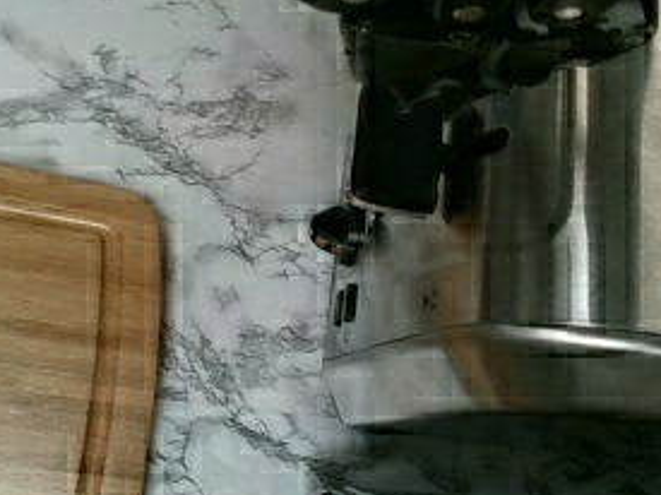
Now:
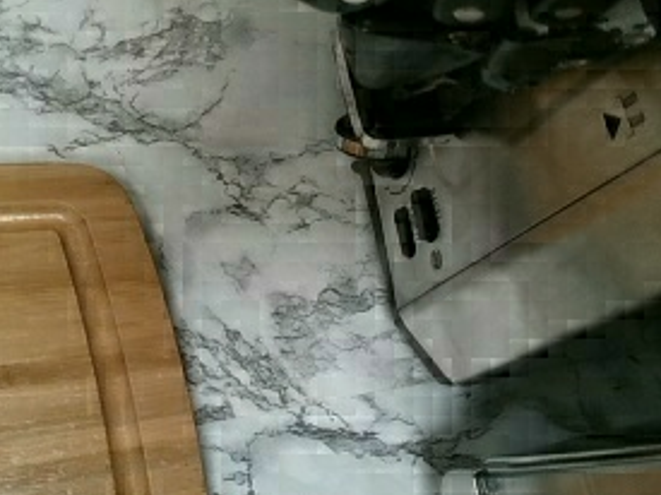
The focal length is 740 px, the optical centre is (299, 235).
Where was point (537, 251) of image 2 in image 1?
[385, 361]
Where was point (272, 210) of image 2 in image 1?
[264, 257]
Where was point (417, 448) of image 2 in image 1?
[314, 463]
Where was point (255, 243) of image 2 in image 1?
[243, 279]
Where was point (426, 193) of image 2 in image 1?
[354, 288]
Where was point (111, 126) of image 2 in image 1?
[165, 164]
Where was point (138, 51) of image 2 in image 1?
[202, 112]
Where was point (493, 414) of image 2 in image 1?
[381, 457]
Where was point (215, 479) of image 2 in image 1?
[159, 440]
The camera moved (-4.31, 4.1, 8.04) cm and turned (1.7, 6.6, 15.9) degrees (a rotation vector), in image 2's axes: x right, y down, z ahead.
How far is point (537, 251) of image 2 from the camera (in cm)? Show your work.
Match in image 1: (385, 361)
Lens distortion: small
Corrected for the turn = (385, 361) rotated by (-1.7, -6.6, -15.9) degrees = (335, 366)
Disparity in x = 335 − 537 = -202 px
Pixels from centre = 335 − 299 = 36 px
Depth = (focal length × move right − pixels from centre × move ahead) ÷ disparity = (740 × (-4.31) − 36 × 8.04) ÷ (-202) = (-3189.4 − 289.44) ÷ (-202) = -3478.84 ÷ (-202) = 17.2 cm
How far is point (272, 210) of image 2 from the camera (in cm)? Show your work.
Match in image 1: (264, 257)
Lens distortion: small
Corrected for the turn = (264, 257) rotated by (-1.7, -6.6, -15.9) degrees = (189, 300)
Disparity in y = 300 − 210 = 90 px
Pixels from centre = 300 − 235 = 65 px
Depth = (focal length × move down − pixels from centre × move ahead) ÷ disparity = (740 × 4.1 − 65 × 8.04) ÷ 90 = (3034 − 522.6) ÷ 90 = 2511.4 ÷ 90 = 27.9 cm
